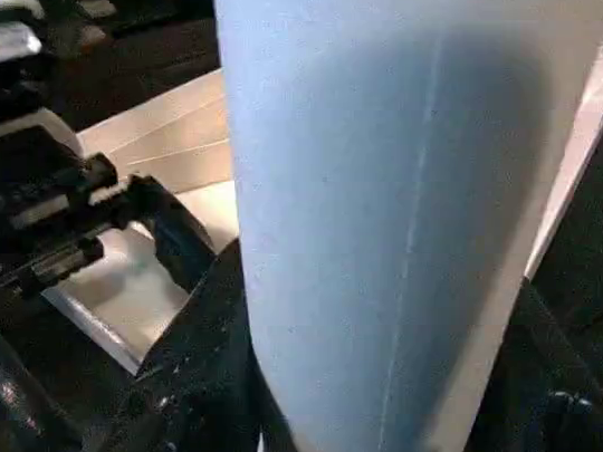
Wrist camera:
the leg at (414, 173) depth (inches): 1.8
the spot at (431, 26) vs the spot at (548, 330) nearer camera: spot at (431, 26)
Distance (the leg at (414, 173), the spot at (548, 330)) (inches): 1.7
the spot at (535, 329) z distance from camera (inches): 2.8
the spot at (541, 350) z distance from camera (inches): 2.6
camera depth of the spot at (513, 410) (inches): 2.7
